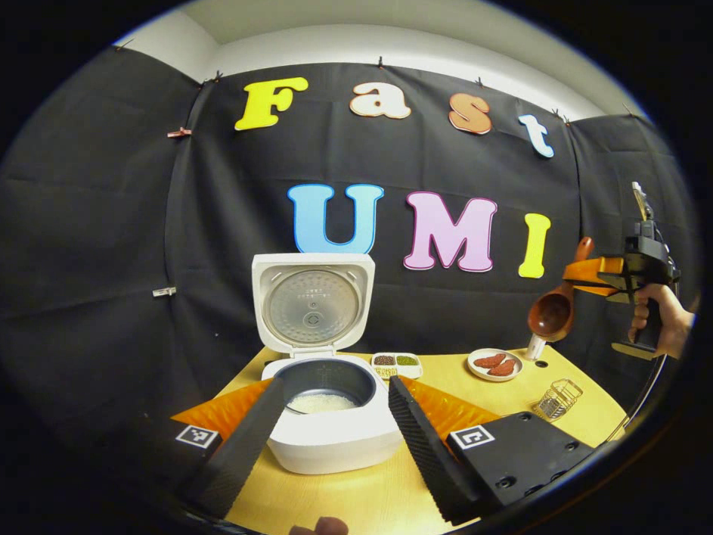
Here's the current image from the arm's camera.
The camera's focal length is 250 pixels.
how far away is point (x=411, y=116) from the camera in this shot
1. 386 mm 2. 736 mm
2.
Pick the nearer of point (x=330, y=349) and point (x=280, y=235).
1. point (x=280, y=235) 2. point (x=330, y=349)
2.
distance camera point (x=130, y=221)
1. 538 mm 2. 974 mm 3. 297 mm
1.
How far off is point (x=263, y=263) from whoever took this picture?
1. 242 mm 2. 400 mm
2.
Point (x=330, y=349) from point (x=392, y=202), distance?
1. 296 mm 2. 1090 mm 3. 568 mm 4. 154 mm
3.
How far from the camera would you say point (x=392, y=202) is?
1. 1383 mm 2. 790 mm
2.
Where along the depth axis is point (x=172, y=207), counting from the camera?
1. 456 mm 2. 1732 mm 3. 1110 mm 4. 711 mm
4.
